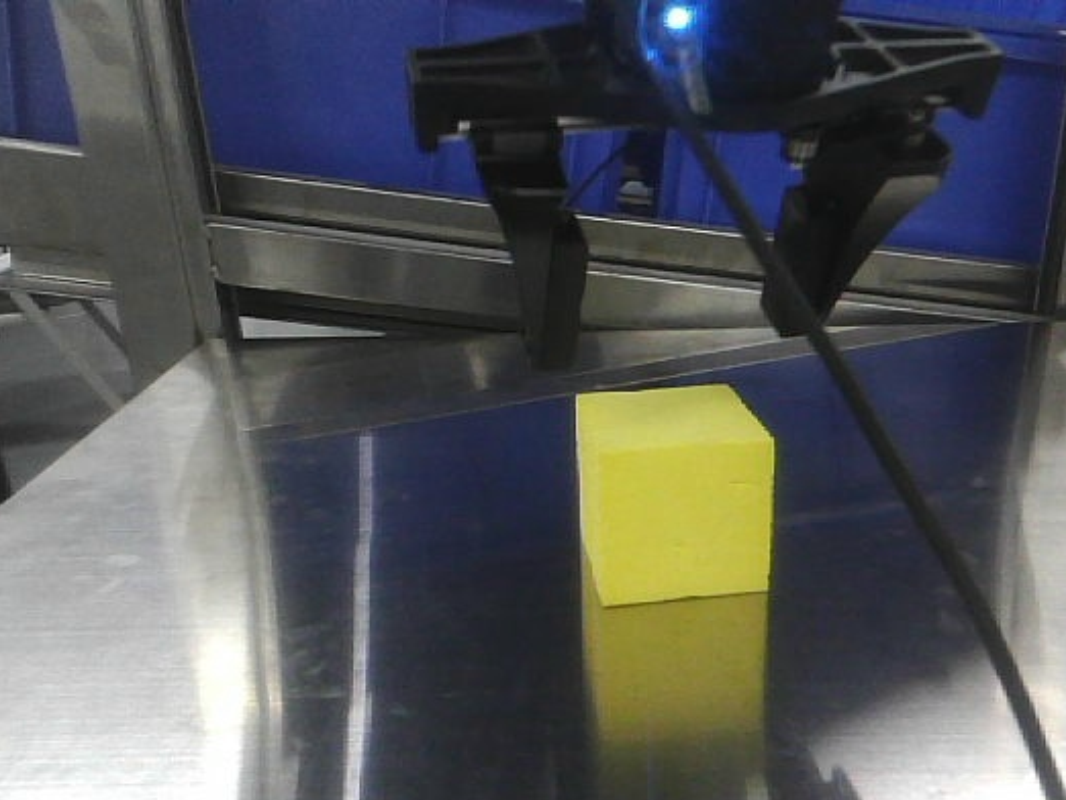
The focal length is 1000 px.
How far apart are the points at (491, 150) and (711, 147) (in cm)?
50.2
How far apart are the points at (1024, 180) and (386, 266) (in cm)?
45.8
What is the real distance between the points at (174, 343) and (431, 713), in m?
0.470
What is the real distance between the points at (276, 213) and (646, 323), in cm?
26.7
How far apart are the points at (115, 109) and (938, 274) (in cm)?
55.3
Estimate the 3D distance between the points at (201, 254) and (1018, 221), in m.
0.579
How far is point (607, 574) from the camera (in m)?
0.348
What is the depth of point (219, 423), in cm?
69.8
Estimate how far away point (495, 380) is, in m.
0.700
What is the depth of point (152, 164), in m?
0.630
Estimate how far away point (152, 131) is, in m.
0.623
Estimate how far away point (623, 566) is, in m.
0.347
